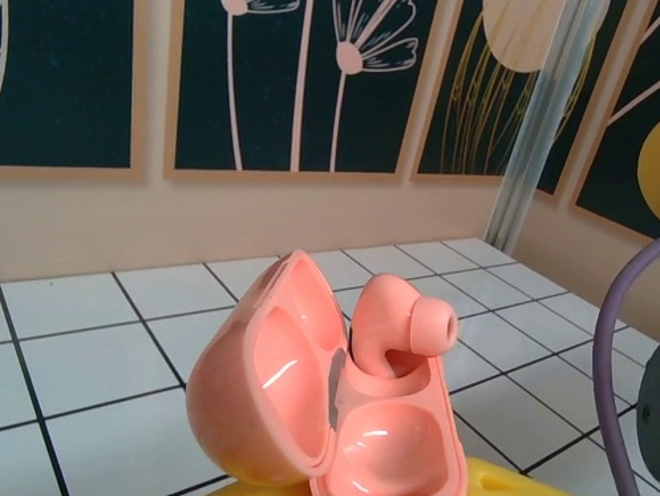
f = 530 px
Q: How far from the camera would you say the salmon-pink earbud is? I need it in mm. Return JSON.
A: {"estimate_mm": 102}
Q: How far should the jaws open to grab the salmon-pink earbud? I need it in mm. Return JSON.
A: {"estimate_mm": 19}
